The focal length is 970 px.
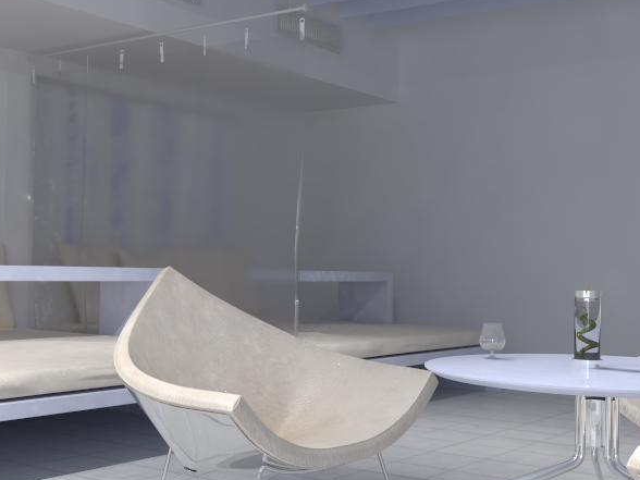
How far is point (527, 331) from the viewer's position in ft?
21.4

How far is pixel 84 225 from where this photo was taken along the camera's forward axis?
17.4 feet

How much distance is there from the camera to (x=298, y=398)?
2937mm

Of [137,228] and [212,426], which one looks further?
[137,228]

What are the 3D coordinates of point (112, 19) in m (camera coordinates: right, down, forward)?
(-1.05, -1.12, 4.87)

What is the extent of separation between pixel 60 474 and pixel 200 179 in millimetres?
1810

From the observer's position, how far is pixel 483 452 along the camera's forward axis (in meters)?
4.08

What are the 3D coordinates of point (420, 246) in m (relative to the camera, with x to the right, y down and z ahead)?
(0.73, 0.05, 7.01)

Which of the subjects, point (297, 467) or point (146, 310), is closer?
point (297, 467)

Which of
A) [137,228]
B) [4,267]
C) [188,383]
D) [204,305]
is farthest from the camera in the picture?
[137,228]

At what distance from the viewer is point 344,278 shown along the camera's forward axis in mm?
6173

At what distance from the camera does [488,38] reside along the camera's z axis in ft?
22.2

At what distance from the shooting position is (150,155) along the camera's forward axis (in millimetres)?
5021

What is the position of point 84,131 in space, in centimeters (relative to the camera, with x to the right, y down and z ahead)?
(-131, -60, 533)

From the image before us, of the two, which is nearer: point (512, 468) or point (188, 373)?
point (188, 373)

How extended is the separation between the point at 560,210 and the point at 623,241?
46 cm

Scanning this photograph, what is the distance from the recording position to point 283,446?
2.29m

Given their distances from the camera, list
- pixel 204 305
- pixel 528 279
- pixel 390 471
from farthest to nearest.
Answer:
1. pixel 528 279
2. pixel 390 471
3. pixel 204 305

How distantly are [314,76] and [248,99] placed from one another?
68.0 inches

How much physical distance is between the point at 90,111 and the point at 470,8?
8.56 feet

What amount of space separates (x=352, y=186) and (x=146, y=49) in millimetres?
2337

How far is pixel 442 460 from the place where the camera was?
388cm

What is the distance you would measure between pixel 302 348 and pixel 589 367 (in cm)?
101
